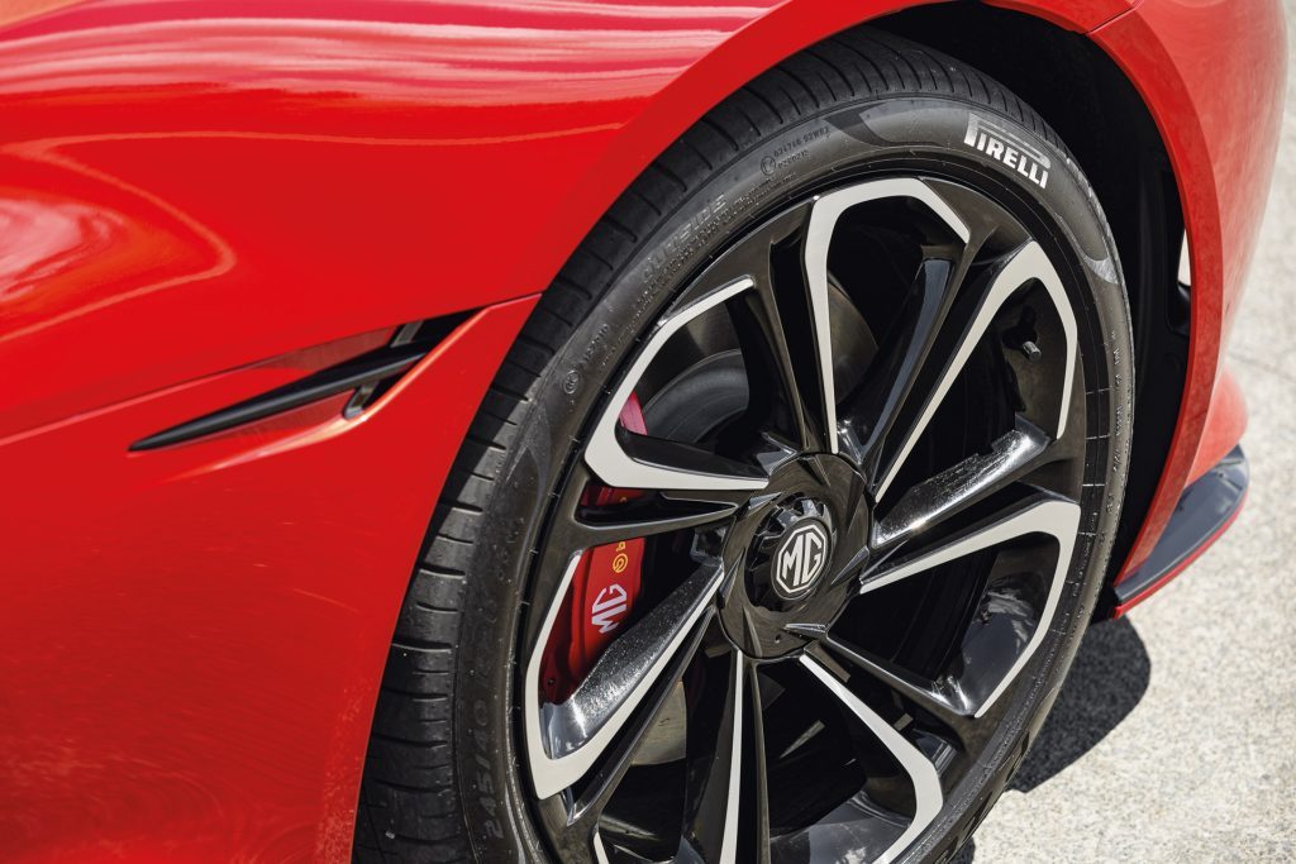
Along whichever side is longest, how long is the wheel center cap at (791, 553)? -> Roughly 0.3 feet.
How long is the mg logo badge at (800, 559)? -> Roughly 0.2 feet.
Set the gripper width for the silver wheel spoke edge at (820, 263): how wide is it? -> Roughly 0.4 feet.
